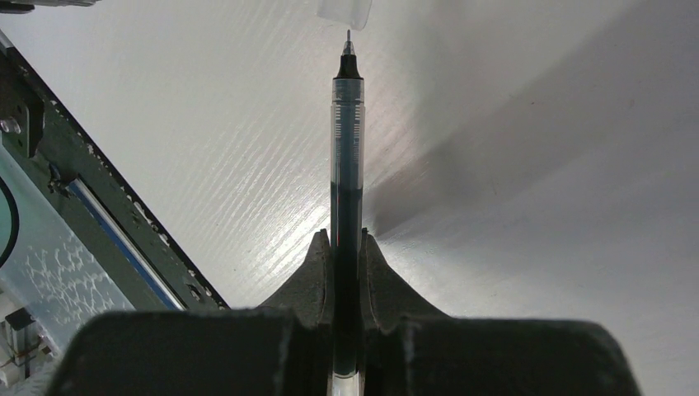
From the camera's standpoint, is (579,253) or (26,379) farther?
(26,379)

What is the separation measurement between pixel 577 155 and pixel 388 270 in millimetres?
65

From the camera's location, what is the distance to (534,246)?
0.120 m

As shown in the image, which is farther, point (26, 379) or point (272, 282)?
point (26, 379)

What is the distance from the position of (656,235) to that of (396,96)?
0.089 m

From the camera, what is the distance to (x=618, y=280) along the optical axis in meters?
0.111

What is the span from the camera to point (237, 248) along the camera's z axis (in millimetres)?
208

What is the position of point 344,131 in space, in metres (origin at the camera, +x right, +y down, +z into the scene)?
(-0.002, -0.019, 0.102)

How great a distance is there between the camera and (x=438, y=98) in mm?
117

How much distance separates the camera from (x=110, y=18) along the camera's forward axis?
18.5 cm

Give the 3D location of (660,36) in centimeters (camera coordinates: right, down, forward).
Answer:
(7.5, -3.9, 8.5)

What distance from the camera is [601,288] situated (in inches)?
4.52

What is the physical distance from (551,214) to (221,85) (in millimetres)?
146

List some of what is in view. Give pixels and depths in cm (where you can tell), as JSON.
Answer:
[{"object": "clear cap", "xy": [344, 11]}, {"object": "pen", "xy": [347, 124], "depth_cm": 10.1}]

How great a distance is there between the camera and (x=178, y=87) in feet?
0.586

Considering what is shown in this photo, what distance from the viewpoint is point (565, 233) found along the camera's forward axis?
114mm

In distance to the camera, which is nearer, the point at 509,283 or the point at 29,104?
the point at 509,283
